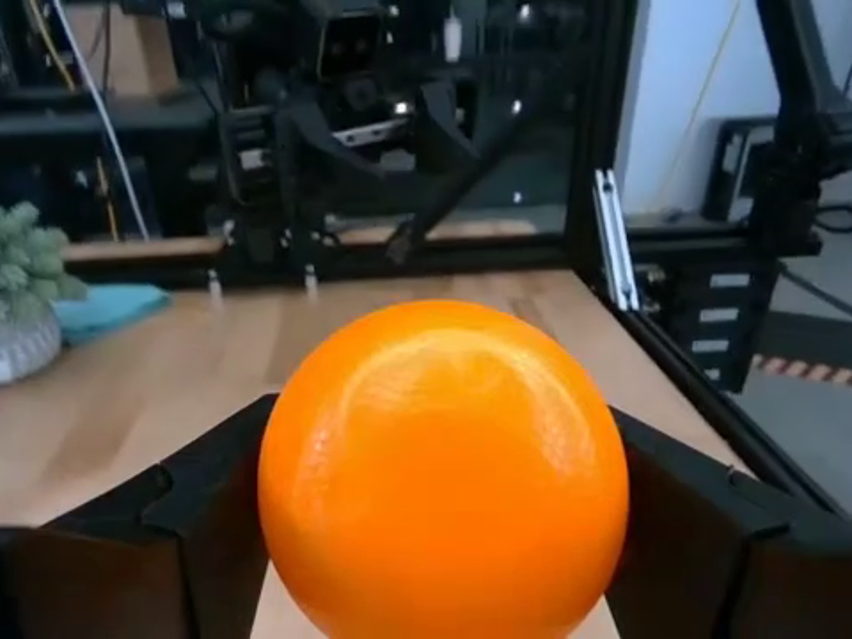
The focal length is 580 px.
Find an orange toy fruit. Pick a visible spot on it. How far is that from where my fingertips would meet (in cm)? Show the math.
Where the fingertips would meet: at (429, 425), depth: about 11.0 cm
Orange toy fruit: at (444, 467), depth: about 6.5 cm
Ahead = object depth - fingertip depth = 6.5 - 11.0 = -4.5 cm
Right of the fingertips: about -0.2 cm
Down from the fingertips: about -0.3 cm
Distance = sqrt(ahead^2 + right^2 + down^2) = sqrt((-4.5)^2 + (-0.2)^2 + (-0.3)^2) = 4.5 cm
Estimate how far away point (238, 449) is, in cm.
8.1
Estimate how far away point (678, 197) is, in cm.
314.9
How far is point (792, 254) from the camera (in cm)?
66.6
